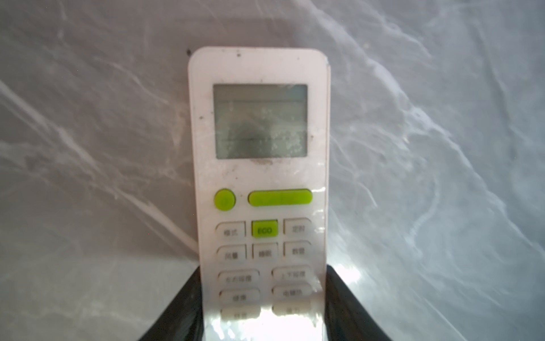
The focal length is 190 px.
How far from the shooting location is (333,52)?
9.2 cm

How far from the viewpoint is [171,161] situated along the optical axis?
93 mm

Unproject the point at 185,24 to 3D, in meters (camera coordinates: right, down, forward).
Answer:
(-0.035, -0.059, 0.084)

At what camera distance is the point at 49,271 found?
0.317 feet

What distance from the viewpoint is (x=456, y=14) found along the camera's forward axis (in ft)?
0.312

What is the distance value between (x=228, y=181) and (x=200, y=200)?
1.3 cm

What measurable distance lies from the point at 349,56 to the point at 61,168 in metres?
0.146

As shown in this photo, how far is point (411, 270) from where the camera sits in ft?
0.391

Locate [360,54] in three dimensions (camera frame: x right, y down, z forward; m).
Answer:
(0.047, -0.052, 0.094)

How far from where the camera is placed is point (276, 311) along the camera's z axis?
0.271 ft

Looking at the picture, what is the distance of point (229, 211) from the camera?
7.7cm

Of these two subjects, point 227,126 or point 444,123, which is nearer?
point 227,126

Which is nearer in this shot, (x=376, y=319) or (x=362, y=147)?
(x=362, y=147)

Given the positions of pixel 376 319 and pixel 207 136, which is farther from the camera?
pixel 376 319

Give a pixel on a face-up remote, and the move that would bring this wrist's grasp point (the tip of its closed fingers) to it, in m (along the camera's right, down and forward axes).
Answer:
(259,118), offset (-0.002, -0.069, -0.019)

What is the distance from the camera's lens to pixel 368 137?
0.101 meters

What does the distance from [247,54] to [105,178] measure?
85mm

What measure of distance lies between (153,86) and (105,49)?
2.3cm
